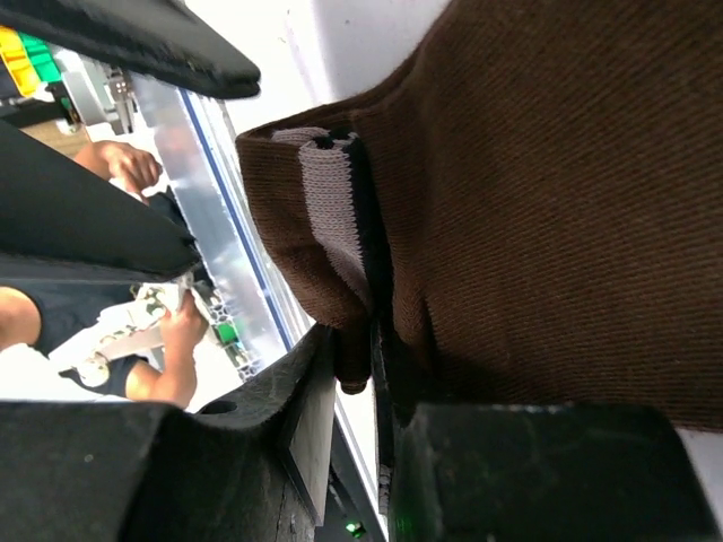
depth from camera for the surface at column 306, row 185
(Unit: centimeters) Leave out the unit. 11.3
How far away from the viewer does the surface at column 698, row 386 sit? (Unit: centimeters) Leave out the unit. 6.4
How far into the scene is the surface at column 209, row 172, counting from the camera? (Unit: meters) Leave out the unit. 0.328
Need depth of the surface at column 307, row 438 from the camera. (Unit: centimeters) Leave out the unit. 8.0
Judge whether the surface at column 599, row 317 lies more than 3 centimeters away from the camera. yes
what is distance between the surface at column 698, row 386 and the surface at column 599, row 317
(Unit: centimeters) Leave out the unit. 1.7
